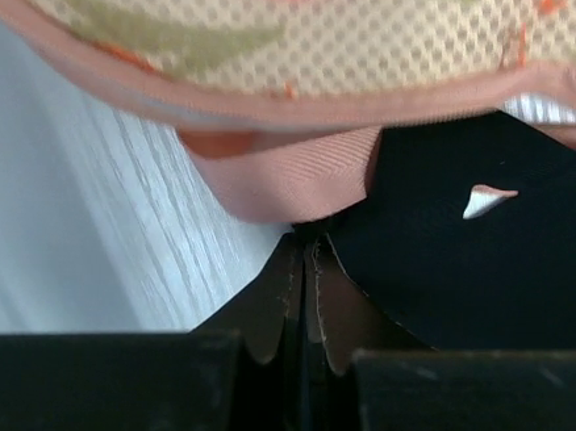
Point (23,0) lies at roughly 94 mm from the camera.
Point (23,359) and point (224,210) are 111 mm apart.
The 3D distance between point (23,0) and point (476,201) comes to 120 mm.
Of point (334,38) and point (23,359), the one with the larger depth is point (334,38).
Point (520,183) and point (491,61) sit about 46 mm from each other.
